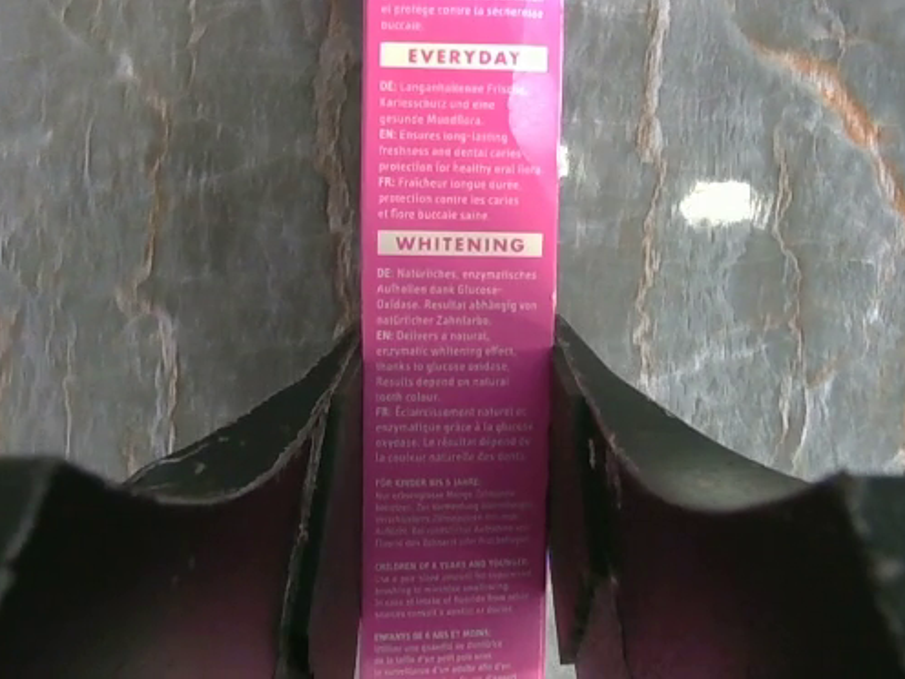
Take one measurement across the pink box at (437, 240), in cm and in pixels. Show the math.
True size ≈ 3.2 cm
Endpoints: (363, 239), (558, 242)
Size in pixels = √((558 - 363)² + (242 - 239)²) = 195 px
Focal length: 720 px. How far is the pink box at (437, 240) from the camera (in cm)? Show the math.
Depth = focal length × true size / size in pixels = 720 × 3.2 / 195 = 11.8 cm
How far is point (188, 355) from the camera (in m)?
0.15
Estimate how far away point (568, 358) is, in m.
0.11
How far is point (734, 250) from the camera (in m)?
0.17
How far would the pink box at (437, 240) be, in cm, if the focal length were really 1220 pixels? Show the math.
Depth = focal length × true size / size in pixels = 1220 × 3.2 / 195 = 20.0 cm
